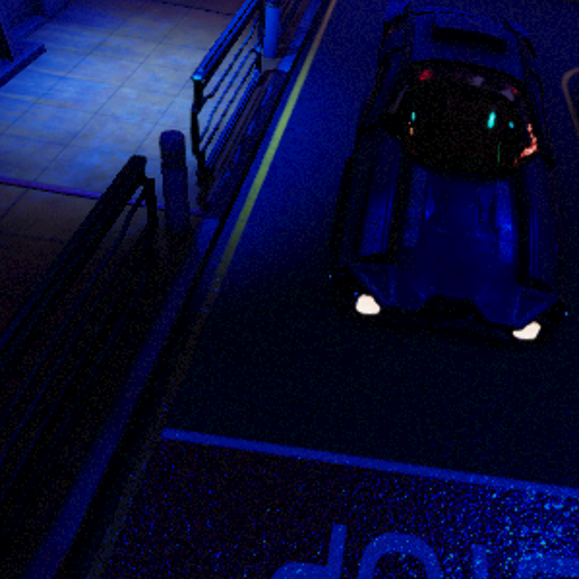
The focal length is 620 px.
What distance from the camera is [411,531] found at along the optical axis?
4509 millimetres

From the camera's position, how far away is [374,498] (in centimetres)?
467

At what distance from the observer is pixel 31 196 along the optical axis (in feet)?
21.4

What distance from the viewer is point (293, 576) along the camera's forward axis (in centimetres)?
433

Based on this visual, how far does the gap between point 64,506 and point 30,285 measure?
6.72ft

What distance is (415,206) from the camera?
520cm

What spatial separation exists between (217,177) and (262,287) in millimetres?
1563

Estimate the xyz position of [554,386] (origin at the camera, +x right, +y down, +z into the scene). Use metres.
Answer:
(2.39, 0.86, 5.36)

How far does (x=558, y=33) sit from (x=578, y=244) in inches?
264

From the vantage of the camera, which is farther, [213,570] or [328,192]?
[328,192]

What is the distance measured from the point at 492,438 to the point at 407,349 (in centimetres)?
107

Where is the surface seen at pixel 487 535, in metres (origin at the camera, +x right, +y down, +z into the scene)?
(1.44, 1.73, 4.48)

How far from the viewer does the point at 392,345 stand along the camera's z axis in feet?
18.5

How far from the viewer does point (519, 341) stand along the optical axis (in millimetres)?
5694

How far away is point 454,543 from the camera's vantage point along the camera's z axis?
445 centimetres

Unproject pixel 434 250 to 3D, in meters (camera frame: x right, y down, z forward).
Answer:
(1.22, -0.33, 5.00)

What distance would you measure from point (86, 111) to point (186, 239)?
2.60 m

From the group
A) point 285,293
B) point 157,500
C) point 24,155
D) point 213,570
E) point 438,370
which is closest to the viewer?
point 213,570

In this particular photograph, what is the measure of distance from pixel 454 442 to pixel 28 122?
5770mm

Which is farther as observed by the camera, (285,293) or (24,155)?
(24,155)

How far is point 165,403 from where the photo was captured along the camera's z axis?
5.19 meters

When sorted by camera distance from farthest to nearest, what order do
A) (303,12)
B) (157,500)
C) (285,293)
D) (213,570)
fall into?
1. (303,12)
2. (285,293)
3. (157,500)
4. (213,570)

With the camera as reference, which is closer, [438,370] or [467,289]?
[467,289]
